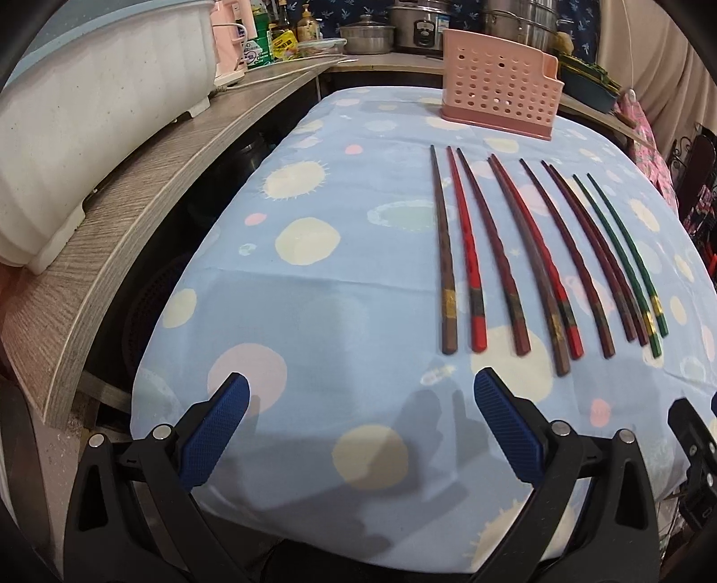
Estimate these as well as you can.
1. If I drew a straight line from the pink perforated utensil basket at 500,92 to the spot at pixel 320,313, how long would it be in inches? No need to be exact. If something is missing from the image, reply "None".
Around 15 inches.
2. Give the 3D distance separating the spotted blue tablecloth at 313,314 and the spot at pixel 455,70. (in inches) No need to be exact. If something is missing from the image, reply "None".
Around 14 inches.
3. How far back from the lens is the spot at pixel 449,236 in inches? No need to be exact.
Somewhere near 8 inches.
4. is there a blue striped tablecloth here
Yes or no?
no
